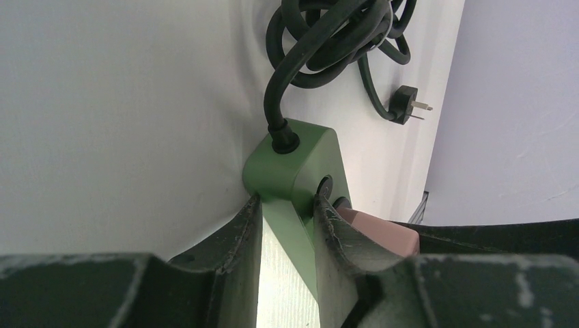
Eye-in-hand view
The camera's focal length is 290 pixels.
Which way must you shift to be aligned with the plug at [403, 99]: left or right? -> Should be right.
What's the forward offset of the plug at [403, 99] from the fingertips along the tool axis? -> 15.9cm ahead.
